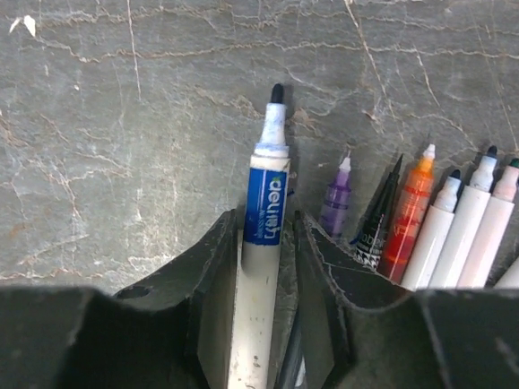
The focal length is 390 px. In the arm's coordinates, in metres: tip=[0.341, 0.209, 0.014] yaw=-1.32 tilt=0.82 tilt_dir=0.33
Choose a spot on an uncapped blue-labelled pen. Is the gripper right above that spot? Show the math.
Uncapped blue-labelled pen: at (265, 196)
Where the gripper would land: (266, 218)
Offset right in the picture ≈ 0.002 m
Offset up in the picture ≈ 0.010 m
Picture right, in the arm's axes = (cos(yaw), sin(yaw)) = (cos(-1.32), sin(-1.32)) = (0.248, -0.969)
Picture up, in the arm's axes = (-sin(yaw), cos(yaw)) = (0.969, 0.248)
Move = offset right × picture right + offset up × picture up = 0.002 × (0.248, -0.969) + 0.010 × (0.969, 0.248) = (0.010, 0.001) m
Goal = tip + move = (0.341, 0.209) + (0.010, 0.001) = (0.351, 0.210) m
Length of the move = √(0.010² + 0.001²) = 0.010 m
Lined up (within 0.02 m)? 0.010 < 0.02, so yes
